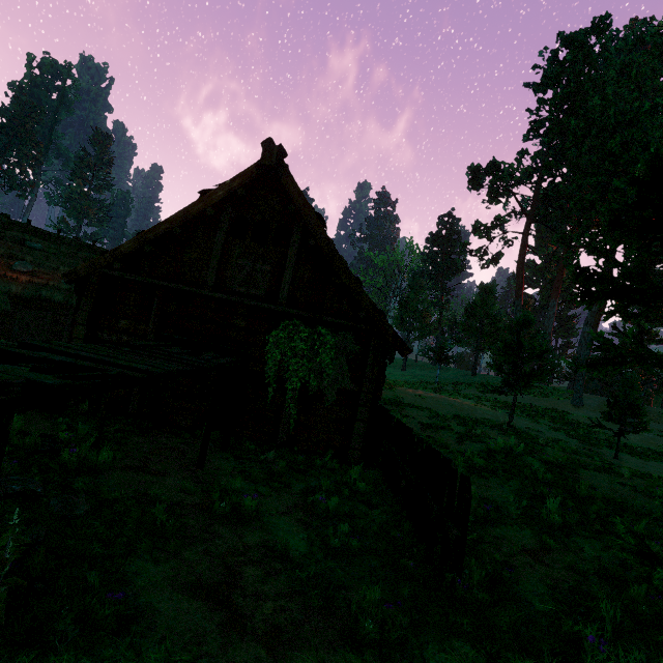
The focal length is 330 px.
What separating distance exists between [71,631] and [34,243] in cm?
2906

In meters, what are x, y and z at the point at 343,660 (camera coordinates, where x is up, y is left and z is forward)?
(-2.40, -0.09, 2.42)

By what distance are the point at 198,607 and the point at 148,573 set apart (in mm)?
635

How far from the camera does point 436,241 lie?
168 feet

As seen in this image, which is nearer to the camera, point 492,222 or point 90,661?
point 90,661

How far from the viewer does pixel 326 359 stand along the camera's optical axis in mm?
8875

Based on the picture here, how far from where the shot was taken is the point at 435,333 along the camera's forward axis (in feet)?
151

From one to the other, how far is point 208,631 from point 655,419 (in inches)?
1348

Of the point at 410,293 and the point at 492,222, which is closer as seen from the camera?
the point at 492,222

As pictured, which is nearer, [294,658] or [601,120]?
[294,658]

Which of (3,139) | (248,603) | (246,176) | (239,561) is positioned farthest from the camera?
(3,139)

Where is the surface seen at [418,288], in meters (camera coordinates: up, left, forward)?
(6.09, -12.25, 46.94)

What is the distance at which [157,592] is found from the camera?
2.81 m

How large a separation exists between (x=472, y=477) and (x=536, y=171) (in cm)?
3990

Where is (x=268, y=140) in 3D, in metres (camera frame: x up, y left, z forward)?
(5.10, 1.67, 8.85)

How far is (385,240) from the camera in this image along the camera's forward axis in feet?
261

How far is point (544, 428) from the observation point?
67.1 ft

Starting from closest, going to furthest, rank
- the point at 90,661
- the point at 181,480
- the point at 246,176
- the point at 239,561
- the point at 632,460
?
1. the point at 90,661
2. the point at 239,561
3. the point at 181,480
4. the point at 246,176
5. the point at 632,460

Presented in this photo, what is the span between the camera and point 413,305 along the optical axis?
46719 millimetres

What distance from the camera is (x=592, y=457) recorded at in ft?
41.5

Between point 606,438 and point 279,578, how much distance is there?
2461cm

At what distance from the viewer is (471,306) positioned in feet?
128

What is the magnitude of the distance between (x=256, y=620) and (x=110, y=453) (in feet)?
13.2
